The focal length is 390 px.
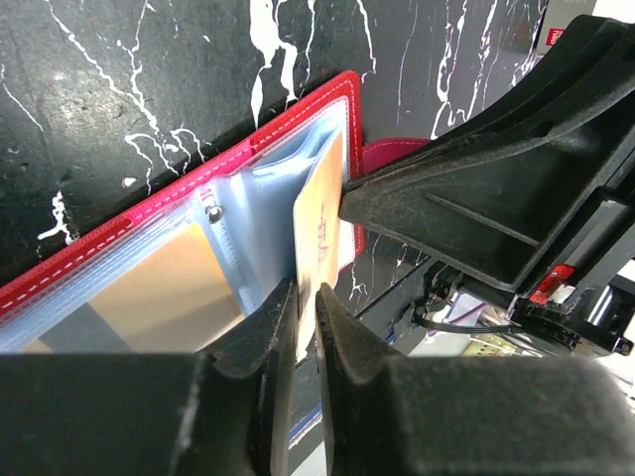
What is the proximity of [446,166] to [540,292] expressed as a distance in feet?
0.217

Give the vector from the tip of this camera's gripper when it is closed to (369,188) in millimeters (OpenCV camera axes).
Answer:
(26, -40, 10)

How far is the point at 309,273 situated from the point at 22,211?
94mm

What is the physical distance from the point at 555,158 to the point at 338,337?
0.110 metres

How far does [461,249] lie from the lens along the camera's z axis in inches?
6.59

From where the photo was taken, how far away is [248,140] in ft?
0.417

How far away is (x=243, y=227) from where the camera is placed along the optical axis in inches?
5.27

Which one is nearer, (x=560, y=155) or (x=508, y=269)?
(x=560, y=155)

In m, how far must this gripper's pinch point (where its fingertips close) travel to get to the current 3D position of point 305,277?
0.005

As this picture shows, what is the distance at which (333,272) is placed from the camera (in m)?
0.187

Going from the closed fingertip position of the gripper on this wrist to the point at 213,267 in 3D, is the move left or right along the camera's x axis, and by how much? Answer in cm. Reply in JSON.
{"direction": "left", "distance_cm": 3.1}

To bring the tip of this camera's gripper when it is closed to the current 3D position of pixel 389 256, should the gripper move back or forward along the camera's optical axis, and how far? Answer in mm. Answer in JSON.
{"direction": "forward", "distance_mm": 119}

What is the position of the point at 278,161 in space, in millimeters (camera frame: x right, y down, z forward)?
(-11, -27, 134)

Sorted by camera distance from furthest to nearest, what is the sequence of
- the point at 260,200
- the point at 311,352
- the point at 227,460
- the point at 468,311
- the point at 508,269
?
the point at 468,311 > the point at 311,352 > the point at 508,269 > the point at 260,200 > the point at 227,460

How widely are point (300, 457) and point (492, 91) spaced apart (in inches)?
12.29

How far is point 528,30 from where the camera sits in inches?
11.38

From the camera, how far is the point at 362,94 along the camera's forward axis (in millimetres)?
168

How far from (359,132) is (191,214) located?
0.088m

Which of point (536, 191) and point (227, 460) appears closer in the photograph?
point (227, 460)

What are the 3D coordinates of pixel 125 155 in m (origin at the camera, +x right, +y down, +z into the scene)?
(-0.048, -0.022, 0.101)

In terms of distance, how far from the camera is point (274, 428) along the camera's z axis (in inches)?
2.64

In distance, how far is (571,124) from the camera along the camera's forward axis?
0.417 feet

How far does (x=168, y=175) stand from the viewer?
0.113 meters

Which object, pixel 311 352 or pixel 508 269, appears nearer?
pixel 508 269

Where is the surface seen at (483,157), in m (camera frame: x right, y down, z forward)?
(0.063, -0.031, 0.141)

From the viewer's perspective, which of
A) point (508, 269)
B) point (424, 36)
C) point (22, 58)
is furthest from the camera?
point (424, 36)

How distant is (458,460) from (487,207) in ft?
0.468
